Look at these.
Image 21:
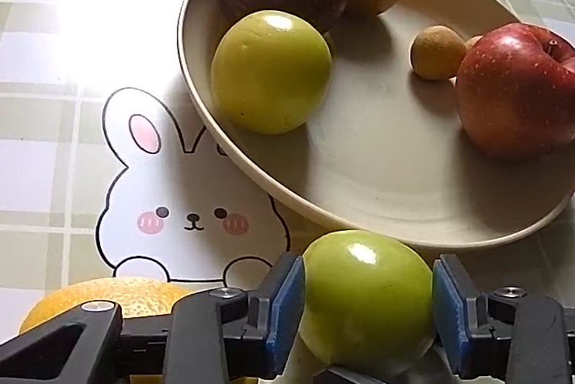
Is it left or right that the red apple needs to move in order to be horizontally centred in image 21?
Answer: Left
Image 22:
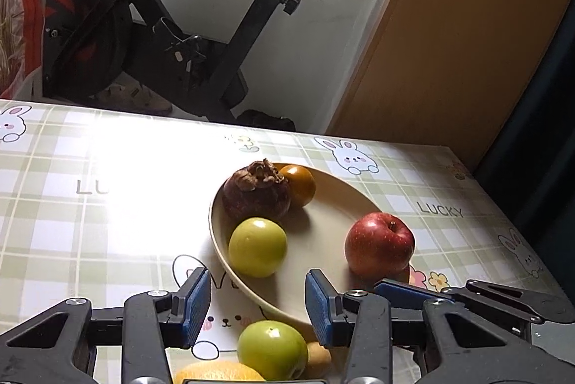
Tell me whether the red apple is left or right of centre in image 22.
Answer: Right
